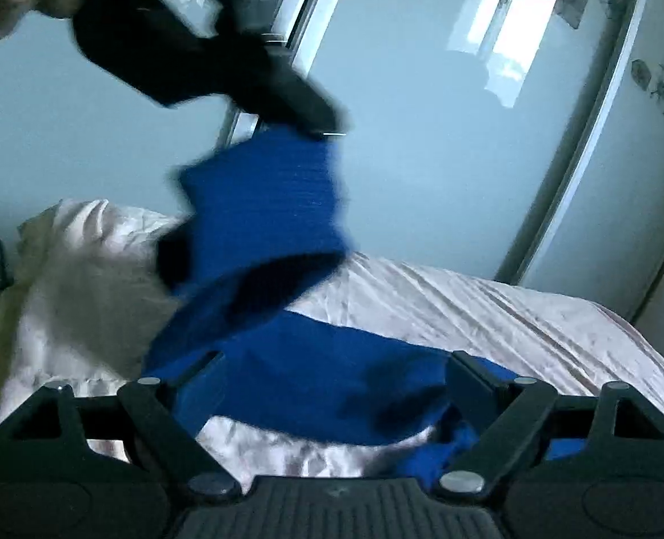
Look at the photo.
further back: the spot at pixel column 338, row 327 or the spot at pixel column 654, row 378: the spot at pixel column 654, row 378
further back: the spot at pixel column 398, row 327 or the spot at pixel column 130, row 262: the spot at pixel column 398, row 327
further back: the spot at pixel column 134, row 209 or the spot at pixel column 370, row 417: the spot at pixel column 134, row 209
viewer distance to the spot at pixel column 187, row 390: 3.8 inches
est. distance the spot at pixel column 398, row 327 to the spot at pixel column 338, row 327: 2.7 inches
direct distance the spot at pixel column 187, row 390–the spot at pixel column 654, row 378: 26.8 inches
